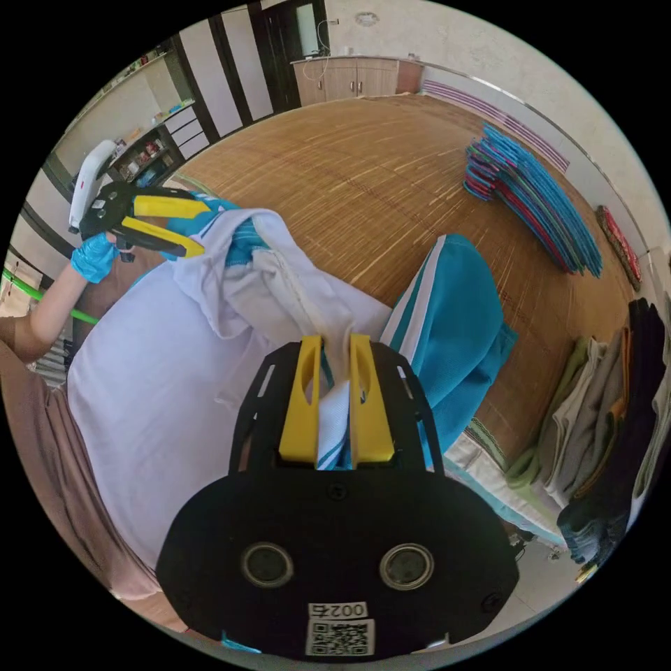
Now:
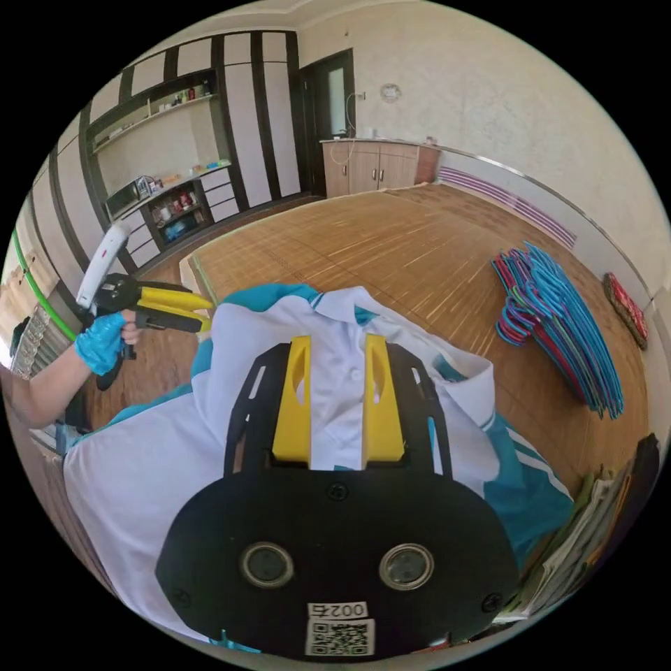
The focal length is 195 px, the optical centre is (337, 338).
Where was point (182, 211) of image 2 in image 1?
[150, 159]
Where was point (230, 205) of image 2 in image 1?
[199, 140]
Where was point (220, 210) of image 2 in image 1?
[189, 146]
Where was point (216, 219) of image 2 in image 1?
[186, 157]
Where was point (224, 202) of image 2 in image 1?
[192, 138]
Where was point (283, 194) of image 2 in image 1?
[255, 118]
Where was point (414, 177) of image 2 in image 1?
[395, 87]
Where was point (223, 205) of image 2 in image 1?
[192, 142]
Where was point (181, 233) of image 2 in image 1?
[152, 180]
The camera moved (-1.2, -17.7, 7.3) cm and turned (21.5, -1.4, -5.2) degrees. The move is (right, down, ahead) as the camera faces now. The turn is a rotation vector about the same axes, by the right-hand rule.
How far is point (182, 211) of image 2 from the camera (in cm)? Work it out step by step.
Match in image 1: (150, 159)
Lens distortion: too large to triangulate
Depth by eye ≈ 195.3 cm
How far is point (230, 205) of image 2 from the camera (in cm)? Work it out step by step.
Match in image 1: (199, 140)
Lens distortion: too large to triangulate
Depth by eye ≈ 226.1 cm
